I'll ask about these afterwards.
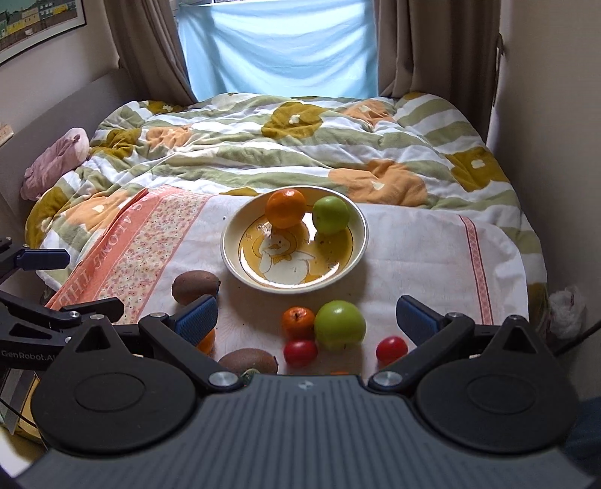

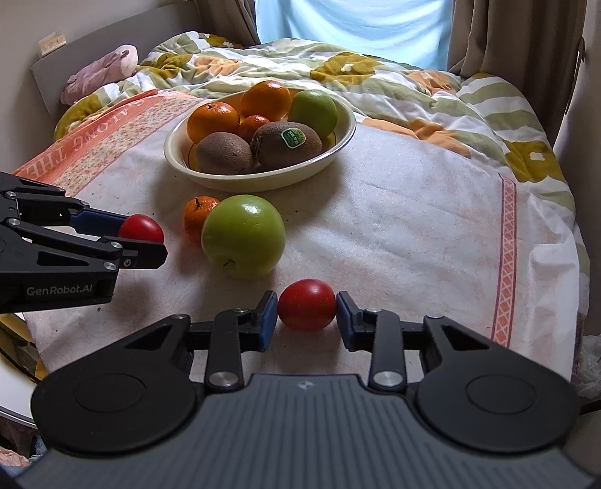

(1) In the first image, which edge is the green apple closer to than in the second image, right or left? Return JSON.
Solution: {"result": "right"}
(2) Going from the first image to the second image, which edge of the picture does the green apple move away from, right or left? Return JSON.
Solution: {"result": "right"}
